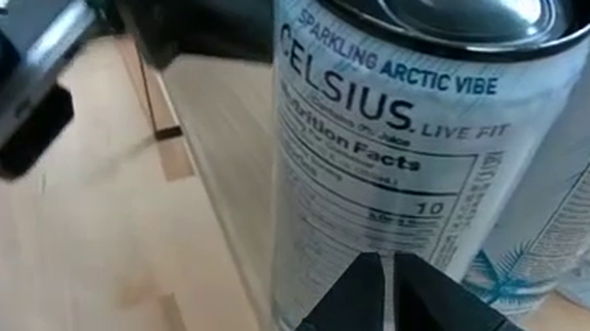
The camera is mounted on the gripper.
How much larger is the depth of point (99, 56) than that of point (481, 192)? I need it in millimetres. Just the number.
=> 435
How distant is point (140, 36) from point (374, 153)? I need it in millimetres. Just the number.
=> 84
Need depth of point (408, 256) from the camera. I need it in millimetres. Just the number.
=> 101
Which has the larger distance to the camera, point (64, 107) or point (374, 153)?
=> point (64, 107)
